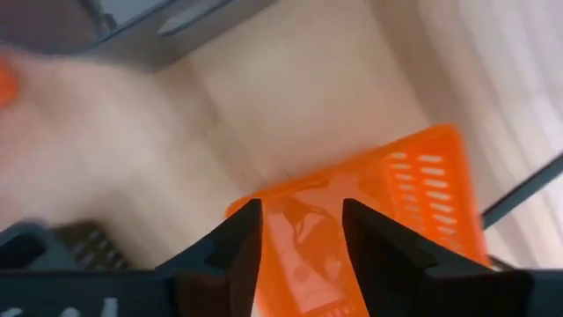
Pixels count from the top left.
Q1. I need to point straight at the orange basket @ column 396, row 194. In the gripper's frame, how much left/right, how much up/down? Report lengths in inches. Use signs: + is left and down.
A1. -2.5, 1.1

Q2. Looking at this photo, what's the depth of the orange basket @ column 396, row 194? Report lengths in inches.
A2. 7.1

